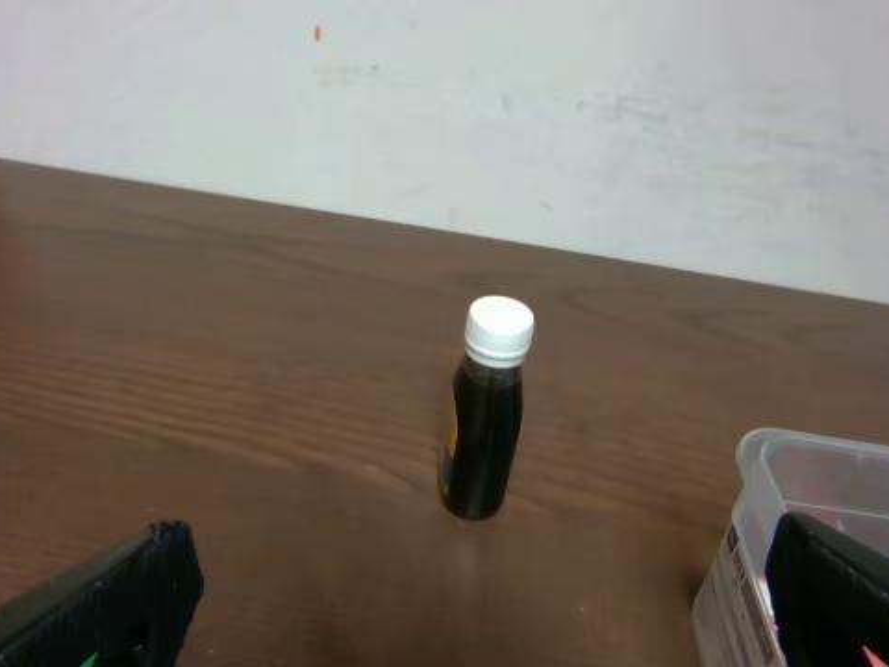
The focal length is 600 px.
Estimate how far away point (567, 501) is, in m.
0.329
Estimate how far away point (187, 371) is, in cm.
38.2
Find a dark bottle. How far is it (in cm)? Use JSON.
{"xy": [499, 325], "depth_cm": 26.0}
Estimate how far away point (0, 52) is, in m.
0.577
